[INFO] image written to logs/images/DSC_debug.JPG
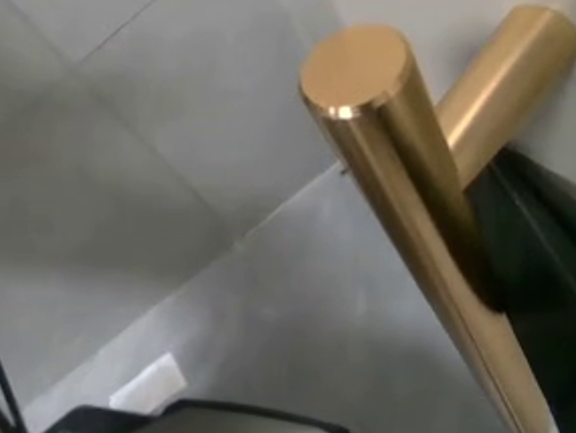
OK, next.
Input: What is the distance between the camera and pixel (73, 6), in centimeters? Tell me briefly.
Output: 57.0 centimetres.
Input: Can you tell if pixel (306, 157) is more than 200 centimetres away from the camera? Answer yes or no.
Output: no
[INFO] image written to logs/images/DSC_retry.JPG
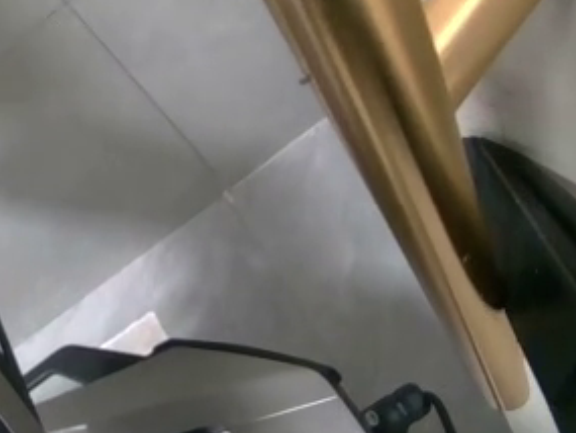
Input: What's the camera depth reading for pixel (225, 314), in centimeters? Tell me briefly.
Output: 82.3 centimetres, roughly.
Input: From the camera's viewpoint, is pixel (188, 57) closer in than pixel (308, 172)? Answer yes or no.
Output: yes
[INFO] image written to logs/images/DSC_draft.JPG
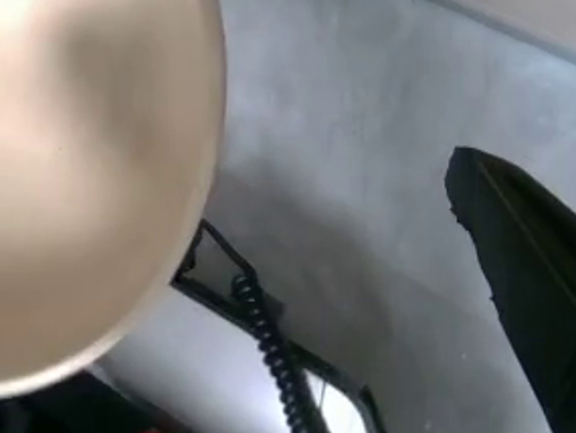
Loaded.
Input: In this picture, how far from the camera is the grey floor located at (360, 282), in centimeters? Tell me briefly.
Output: About 72.7 centimetres from the camera.
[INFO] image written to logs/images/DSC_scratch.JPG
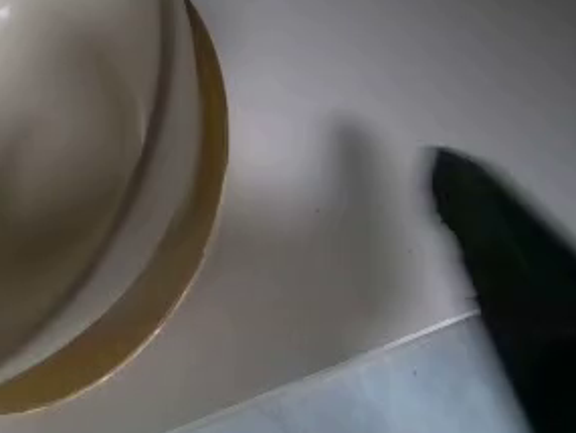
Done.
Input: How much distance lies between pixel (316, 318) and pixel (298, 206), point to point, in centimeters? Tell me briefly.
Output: approx 3.0 centimetres
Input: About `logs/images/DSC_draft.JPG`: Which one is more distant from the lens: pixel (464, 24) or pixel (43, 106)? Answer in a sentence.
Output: Pixel (464, 24) is the farther one.
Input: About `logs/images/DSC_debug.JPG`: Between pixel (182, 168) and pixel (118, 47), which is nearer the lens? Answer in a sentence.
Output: That would be pixel (118, 47).
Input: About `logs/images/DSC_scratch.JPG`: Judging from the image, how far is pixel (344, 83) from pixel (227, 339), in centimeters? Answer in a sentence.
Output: I'd say 7.7 centimetres.
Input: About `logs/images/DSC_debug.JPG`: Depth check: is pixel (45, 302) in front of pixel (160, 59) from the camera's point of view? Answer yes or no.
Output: no
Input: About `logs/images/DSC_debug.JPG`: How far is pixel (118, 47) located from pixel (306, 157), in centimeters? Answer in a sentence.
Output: That's roughly 30.2 centimetres.
